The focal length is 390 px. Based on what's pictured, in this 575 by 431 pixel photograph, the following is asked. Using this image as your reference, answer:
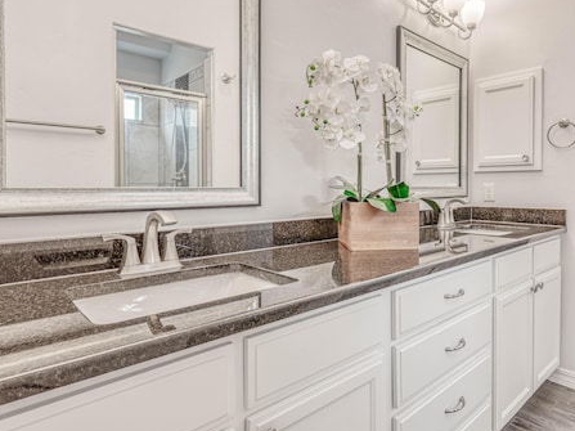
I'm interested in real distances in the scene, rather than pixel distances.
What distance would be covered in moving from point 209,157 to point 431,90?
4.52ft

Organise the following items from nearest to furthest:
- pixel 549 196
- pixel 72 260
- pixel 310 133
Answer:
pixel 72 260, pixel 310 133, pixel 549 196

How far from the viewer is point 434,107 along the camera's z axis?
2.07 m

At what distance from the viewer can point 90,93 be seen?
3.50 feet

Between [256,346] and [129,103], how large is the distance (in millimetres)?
771

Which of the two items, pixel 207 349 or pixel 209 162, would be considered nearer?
pixel 207 349

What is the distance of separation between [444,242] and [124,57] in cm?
123

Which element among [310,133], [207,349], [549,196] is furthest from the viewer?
[549,196]

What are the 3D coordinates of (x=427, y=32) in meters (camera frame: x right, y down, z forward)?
(0.76, -0.99, 2.01)

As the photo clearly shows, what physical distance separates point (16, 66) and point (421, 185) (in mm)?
1708

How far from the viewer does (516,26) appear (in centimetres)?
207

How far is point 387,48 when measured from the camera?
181cm

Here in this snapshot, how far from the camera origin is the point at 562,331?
6.50 feet

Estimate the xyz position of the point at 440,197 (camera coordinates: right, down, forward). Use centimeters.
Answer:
(87, -10, 212)

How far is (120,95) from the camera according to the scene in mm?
1111

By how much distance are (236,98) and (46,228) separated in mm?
660

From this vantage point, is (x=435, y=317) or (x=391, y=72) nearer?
(x=435, y=317)

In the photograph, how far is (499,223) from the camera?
7.12ft

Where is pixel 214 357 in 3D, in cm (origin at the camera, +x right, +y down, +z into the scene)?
(-12, 24, 69)

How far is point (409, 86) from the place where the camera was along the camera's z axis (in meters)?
1.91

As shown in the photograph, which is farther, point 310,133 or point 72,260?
point 310,133

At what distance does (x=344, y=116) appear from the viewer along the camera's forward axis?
1300 millimetres

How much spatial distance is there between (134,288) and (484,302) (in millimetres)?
1121
